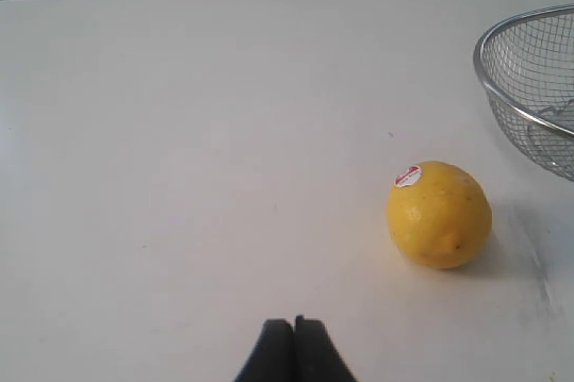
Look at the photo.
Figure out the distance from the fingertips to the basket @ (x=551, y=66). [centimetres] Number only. 40.0
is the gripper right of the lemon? Nope.
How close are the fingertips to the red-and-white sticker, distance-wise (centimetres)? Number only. 18.7
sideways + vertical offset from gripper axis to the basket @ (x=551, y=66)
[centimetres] 21.0 right; 3.7 up
